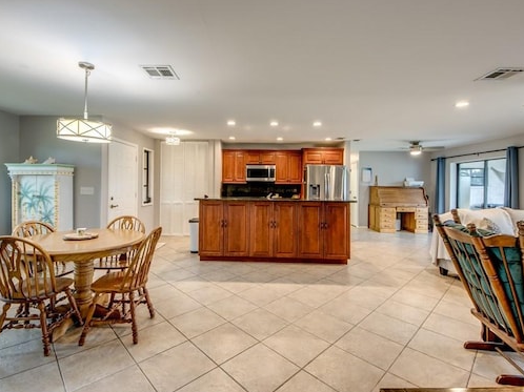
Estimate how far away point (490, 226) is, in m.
3.561
